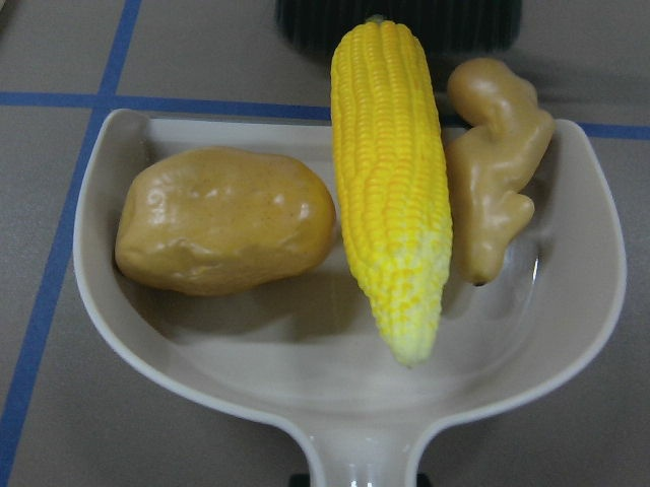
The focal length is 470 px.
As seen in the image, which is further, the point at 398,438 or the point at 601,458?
the point at 601,458

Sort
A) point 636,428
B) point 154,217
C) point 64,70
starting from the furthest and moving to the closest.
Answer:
point 64,70 → point 636,428 → point 154,217

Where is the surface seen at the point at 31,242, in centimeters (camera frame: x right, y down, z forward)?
(-14.3, -0.2, 22.9)

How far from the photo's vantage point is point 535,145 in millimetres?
205

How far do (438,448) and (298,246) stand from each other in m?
0.10

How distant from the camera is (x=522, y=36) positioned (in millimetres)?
304

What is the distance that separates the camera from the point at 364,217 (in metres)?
0.18

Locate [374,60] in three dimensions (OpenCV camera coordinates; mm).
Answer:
(22, -83, 211)

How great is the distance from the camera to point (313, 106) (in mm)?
272

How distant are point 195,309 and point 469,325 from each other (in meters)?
0.13

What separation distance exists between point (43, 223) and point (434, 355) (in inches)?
7.85

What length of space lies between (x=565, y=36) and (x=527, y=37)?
26 mm

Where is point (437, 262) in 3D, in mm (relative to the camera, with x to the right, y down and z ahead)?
(41, 6, 173)

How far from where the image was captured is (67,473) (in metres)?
0.19

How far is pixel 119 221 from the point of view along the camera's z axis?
212 millimetres

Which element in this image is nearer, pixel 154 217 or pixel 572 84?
pixel 154 217

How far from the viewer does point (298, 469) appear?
0.634ft

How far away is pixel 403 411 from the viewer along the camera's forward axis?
19.3cm

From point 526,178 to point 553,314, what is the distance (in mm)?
62

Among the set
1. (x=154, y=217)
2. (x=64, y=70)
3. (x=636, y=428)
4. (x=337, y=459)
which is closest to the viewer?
(x=337, y=459)

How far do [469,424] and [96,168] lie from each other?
19.8 cm

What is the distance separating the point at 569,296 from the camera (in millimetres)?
207

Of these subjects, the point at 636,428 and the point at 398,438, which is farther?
the point at 636,428
